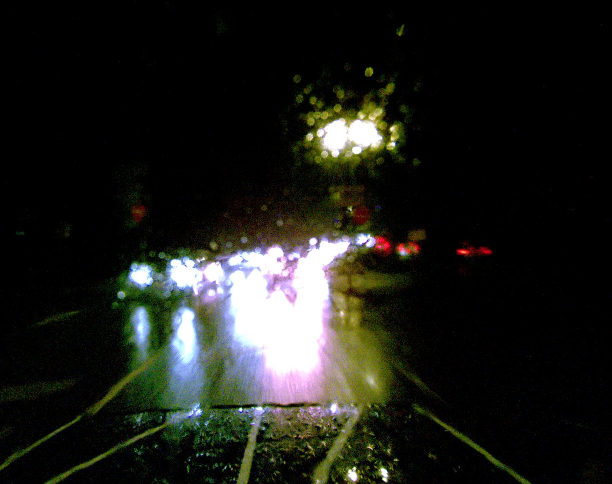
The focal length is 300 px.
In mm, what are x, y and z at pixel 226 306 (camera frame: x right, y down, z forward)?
(-2256, 1834, 8240)

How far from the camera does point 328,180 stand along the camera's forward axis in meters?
13.4

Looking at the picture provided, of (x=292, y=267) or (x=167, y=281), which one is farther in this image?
(x=292, y=267)

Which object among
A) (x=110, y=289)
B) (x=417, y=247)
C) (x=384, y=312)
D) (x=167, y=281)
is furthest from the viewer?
(x=417, y=247)

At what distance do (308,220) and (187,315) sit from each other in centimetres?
763

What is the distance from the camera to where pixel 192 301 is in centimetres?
906

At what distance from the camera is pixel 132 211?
13.1m

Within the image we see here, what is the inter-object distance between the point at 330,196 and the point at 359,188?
125 centimetres

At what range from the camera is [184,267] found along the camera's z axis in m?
8.84

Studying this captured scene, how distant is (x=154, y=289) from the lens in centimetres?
846

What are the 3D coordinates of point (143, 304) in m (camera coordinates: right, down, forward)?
(-4.82, 1.86, 8.32)

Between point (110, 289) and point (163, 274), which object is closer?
point (163, 274)

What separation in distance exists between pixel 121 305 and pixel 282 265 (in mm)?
7084

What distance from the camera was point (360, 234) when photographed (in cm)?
2472

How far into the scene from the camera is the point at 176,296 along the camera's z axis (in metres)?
8.68

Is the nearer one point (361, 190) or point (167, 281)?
point (167, 281)

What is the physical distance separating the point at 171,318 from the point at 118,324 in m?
1.16

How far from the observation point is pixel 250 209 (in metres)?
56.8

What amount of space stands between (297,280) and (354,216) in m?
3.68

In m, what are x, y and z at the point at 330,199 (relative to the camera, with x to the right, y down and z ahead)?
(1.03, -1.84, 13.58)

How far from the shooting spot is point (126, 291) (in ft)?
34.5

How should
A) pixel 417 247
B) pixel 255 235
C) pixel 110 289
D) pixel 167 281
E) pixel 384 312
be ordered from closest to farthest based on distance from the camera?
pixel 167 281
pixel 384 312
pixel 110 289
pixel 417 247
pixel 255 235

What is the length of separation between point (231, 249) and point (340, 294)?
124ft
